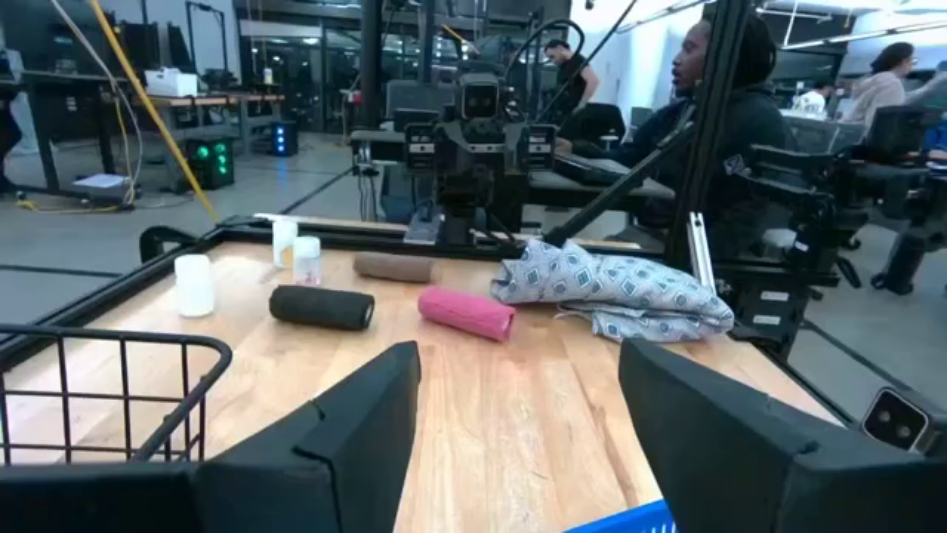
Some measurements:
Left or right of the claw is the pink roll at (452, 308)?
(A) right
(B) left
B
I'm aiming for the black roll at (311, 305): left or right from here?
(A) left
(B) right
A
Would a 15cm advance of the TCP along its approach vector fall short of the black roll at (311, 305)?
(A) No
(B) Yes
B
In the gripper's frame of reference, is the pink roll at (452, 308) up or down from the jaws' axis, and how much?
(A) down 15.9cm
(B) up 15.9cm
A
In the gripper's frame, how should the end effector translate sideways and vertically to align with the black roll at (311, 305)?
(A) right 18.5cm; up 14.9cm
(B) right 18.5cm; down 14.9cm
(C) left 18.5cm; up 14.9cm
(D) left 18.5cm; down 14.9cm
D
